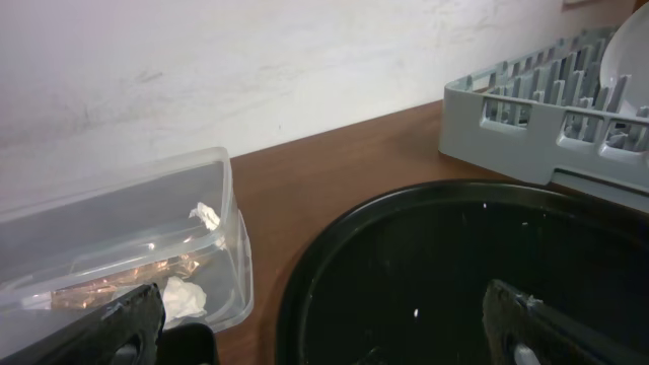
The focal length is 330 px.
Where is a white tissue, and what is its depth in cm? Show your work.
Position in the image: (184, 295)
Edge pixels: (182, 279), (186, 316)
Apparent size = sqrt((186 - 182)^2 + (316 - 279)^2) = 37 px
True size: about 3.2 cm
Distance = focal length * true size / apparent size = 330 * 3.2 / 37 = 28.5 cm
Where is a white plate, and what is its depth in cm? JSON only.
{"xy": [625, 61], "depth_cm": 46.7}
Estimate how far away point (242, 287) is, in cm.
32.0
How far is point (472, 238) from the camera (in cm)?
34.7
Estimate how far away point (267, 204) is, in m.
0.468
